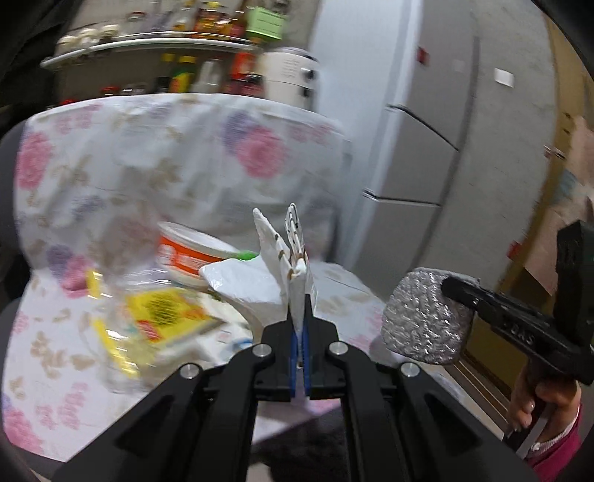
**Question:** From where the camera sits, does the point at column 143, row 390 lie nearer than the point at column 355, row 211? (Y/N)
**Answer:** Y

**Question:** quick q: the point at column 234, row 265 farther from cam than the point at column 344, row 254? (Y/N)
**Answer:** N

**Question:** Is the point at column 277, row 347 farther from the camera than the point at column 344, row 103, or is it the other way around?
**Answer:** the point at column 344, row 103

**Question:** Quick one: depth of the point at column 440, row 293 in centimetres?
**Answer:** 17.4 cm

**Question:** how far is it the point at column 355, row 211 to the point at column 143, row 390
Use centimetres.
**Answer:** 67.2 cm

**Question:** Estimate the distance that separates the point at column 440, row 293 and the point at column 344, row 103. Use centimetres.
**Answer:** 69.3 cm

**Question:** How far apart are the point at column 344, row 254 and the point at column 277, row 347 in real space, point to point in centimetres?
**Answer:** 67.7 cm

